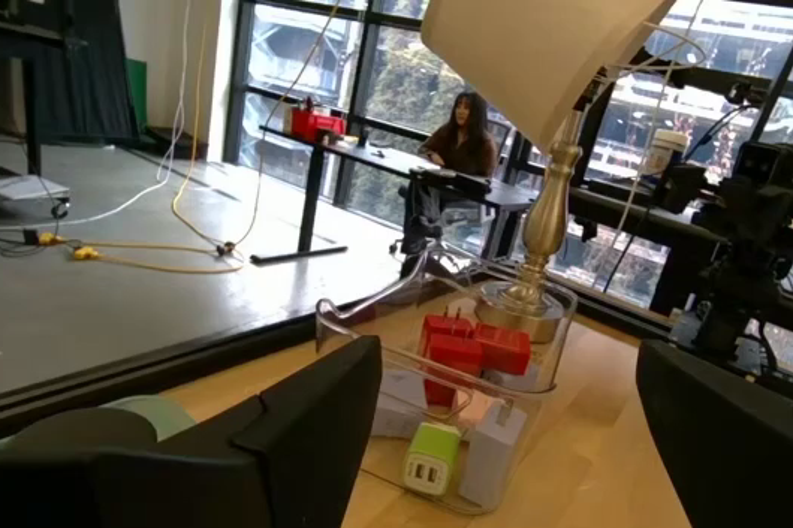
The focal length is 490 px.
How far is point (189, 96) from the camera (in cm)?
475.9
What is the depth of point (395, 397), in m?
0.380
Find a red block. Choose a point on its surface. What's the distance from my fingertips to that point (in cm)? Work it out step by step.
Where the fingertips would meet: at (507, 358), depth: about 11.0 cm
Red block: at (506, 343), depth: about 46.1 cm
Ahead = object depth - fingertip depth = 46.1 - 11.0 = 35.1 cm
Right of the fingertips: about 3.2 cm
Down from the fingertips: about 4.7 cm
Total distance = sqrt(ahead^2 + right^2 + down^2) = sqrt(35.1^2 + 3.2^2 + 4.7^2) = 35.6 cm
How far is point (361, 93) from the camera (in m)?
4.523
